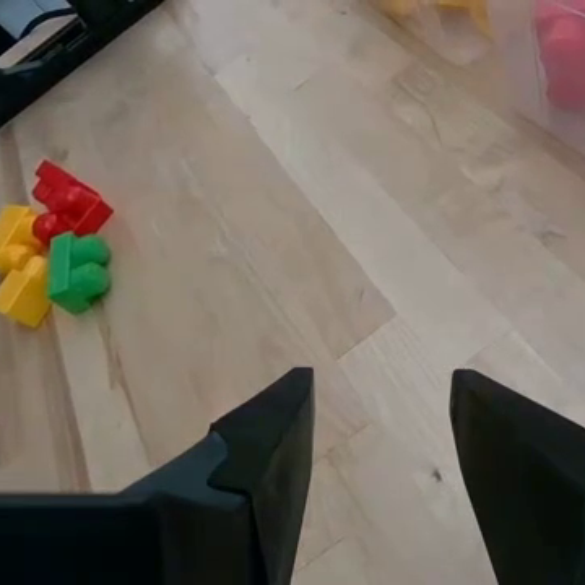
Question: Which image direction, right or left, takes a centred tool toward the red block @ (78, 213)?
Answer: left

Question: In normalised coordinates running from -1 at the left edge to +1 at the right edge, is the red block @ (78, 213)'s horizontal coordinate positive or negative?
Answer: negative

